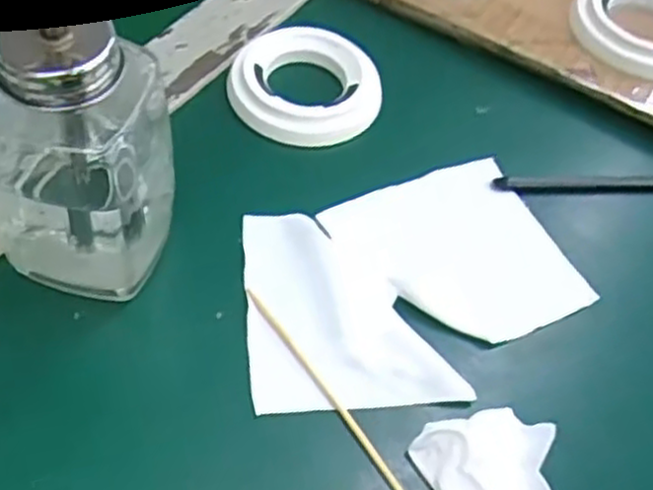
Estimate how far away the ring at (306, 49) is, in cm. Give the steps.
Edges: (225, 86), (382, 86)
Physical size ≈ 7.7 cm
Size in the image = 382 - 225 = 157 px
Focal length ≈ 760 px
Distance from the camera = focal length · physical size / size in the image = 760 · 7.7 / 157 = 37.3 cm
